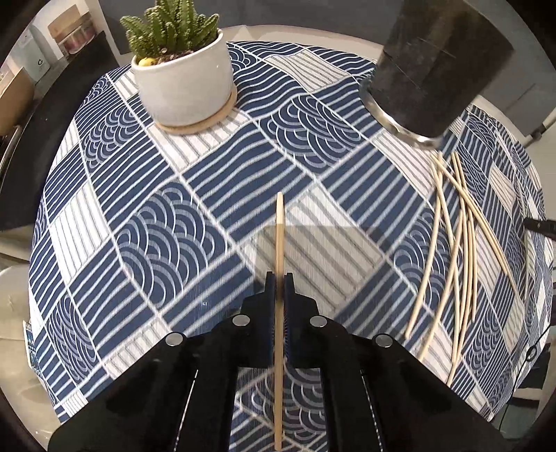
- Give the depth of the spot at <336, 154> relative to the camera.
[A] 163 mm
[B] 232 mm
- [A]
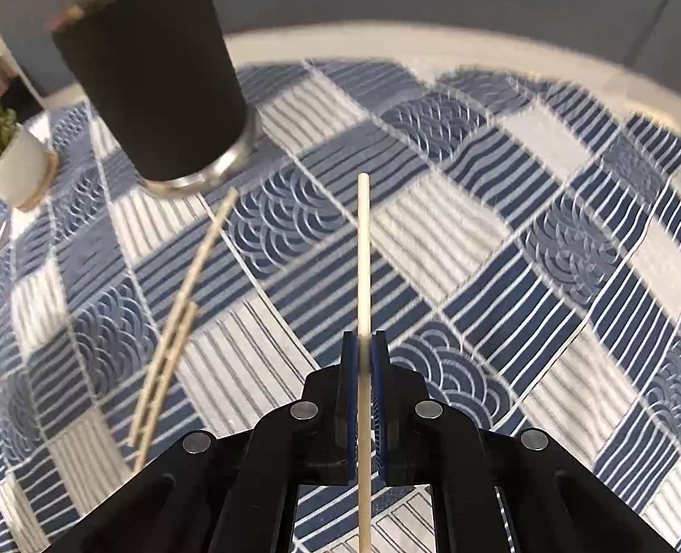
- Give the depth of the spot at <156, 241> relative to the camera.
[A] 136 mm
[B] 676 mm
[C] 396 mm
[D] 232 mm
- [D]
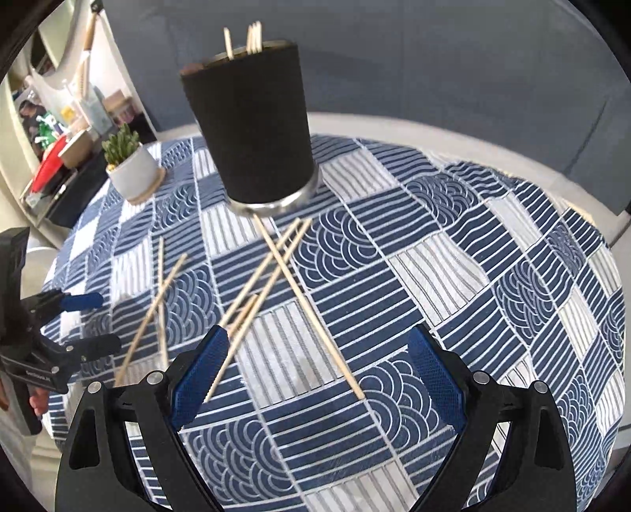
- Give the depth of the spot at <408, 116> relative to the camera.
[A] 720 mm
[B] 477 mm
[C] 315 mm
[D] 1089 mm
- [C]
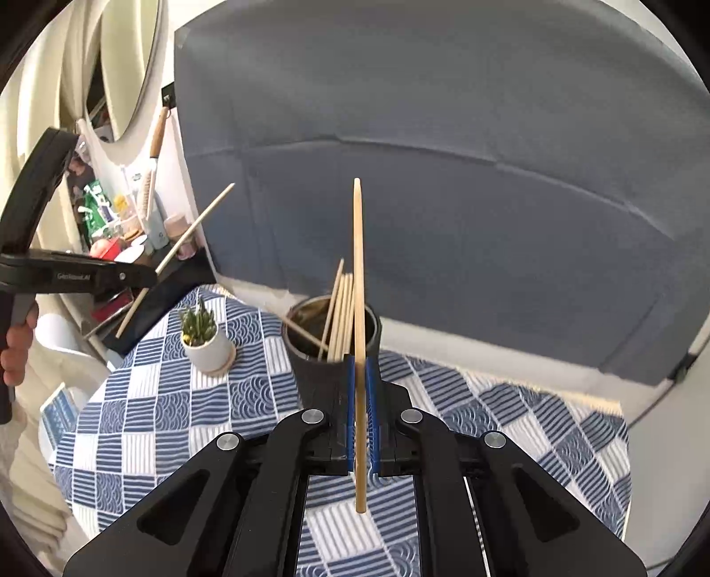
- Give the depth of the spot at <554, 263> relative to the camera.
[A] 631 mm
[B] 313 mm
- [B]
